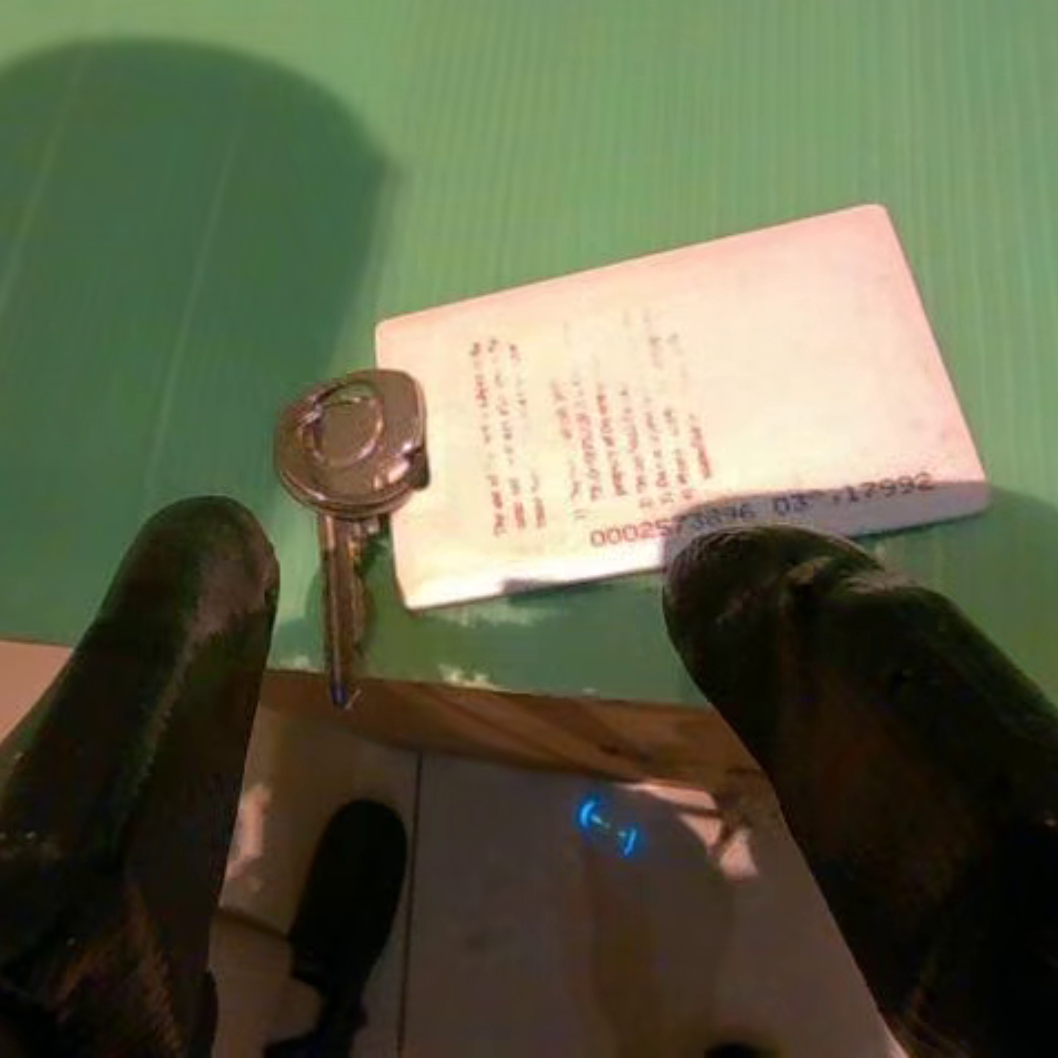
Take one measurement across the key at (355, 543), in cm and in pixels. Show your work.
Real size ≈ 4.8 cm
Edge pixels: (347, 375), (360, 646)
Size in the image = √((360 − 347)² + (646 − 375)²) = 271 px
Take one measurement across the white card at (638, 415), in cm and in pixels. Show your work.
Real size ≈ 8.0 cm
Edge pixels: (430, 457), (940, 355)
Size in the image = √((940 − 430)² + (457 − 355)²) = 520 px
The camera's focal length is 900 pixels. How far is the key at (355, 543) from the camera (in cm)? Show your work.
Depth = focal length × real size / size in the image = 900 × 4.8 / 271 = 15.9 cm
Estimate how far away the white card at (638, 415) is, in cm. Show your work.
Depth = focal length × real size / size in the image = 900 × 8.0 / 520 = 13.8 cm
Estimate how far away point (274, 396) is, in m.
0.168
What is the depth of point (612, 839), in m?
0.601
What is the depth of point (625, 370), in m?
0.147
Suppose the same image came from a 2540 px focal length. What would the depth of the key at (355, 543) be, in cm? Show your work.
Depth = focal length × real size / size in the image = 2540 × 4.8 / 271 = 45.0 cm
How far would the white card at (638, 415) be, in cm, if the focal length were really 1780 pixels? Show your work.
Depth = focal length × real size / size in the image = 1780 × 8.0 / 520 = 27.4 cm
